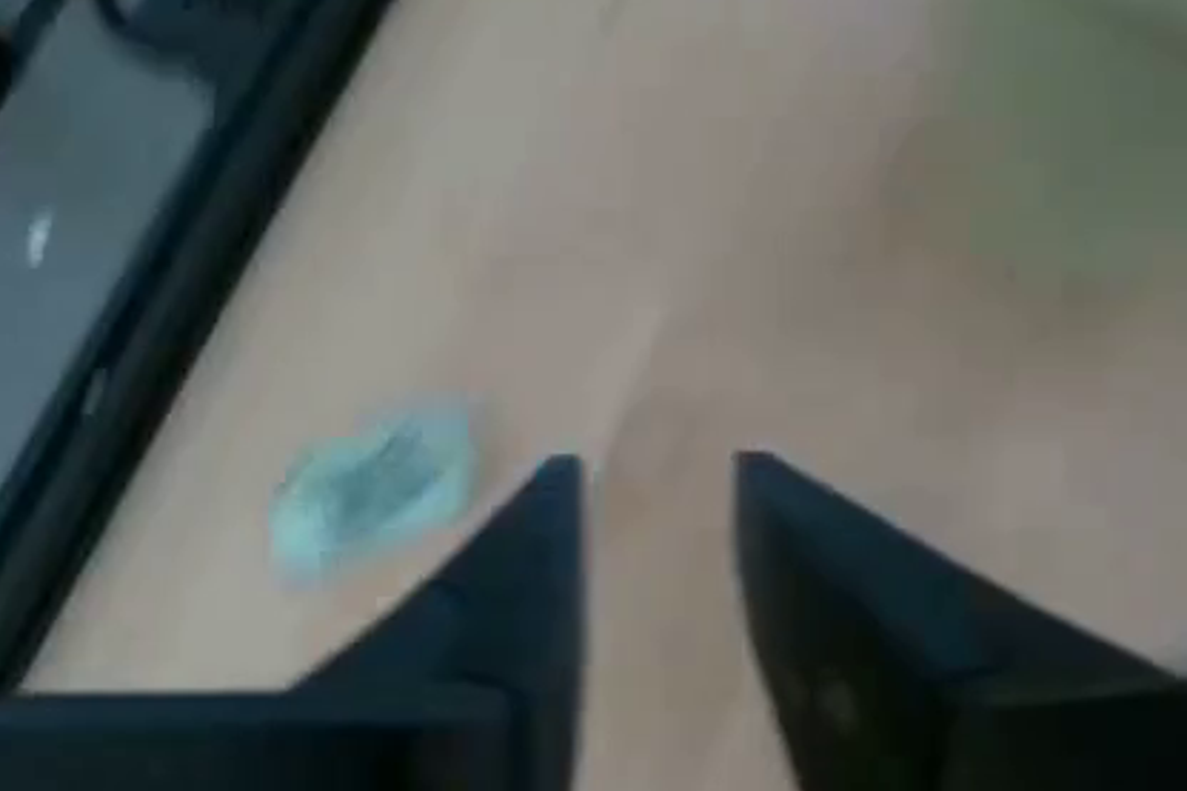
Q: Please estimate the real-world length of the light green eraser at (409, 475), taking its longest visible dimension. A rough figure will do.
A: Roughly 5 centimetres.
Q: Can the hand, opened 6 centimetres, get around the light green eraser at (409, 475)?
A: Yes.
